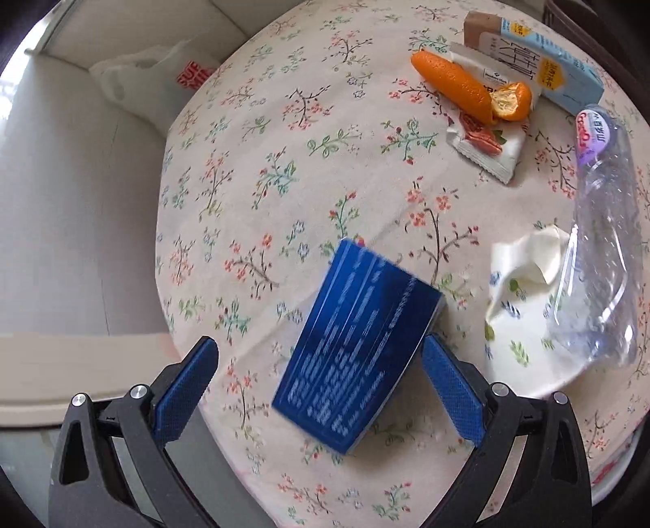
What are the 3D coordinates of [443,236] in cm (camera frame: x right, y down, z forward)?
(7.7, -2.0, 14.3)

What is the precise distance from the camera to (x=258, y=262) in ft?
0.65

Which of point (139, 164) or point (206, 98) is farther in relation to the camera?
point (139, 164)

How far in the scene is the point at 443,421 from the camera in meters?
0.13

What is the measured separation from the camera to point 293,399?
130 millimetres

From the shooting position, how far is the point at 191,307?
227 millimetres

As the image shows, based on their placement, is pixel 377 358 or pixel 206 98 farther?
pixel 206 98

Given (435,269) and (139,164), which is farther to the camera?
(139,164)

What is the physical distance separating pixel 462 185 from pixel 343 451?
180mm

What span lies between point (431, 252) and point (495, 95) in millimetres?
130

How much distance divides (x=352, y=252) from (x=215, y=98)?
12.39 inches

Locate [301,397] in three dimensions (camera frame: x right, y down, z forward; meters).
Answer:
(-0.010, 0.072, 0.127)

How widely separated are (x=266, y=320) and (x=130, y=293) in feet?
1.05

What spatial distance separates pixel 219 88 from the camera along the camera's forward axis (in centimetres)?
26.8

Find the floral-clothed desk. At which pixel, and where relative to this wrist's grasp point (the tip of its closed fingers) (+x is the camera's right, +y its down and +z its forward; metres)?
(251, 171), offset (-0.063, -0.125, 0.083)

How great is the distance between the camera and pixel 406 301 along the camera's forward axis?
0.359 feet

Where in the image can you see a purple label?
(593, 137)

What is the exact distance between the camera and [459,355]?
0.13 metres

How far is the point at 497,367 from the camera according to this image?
0.287 ft
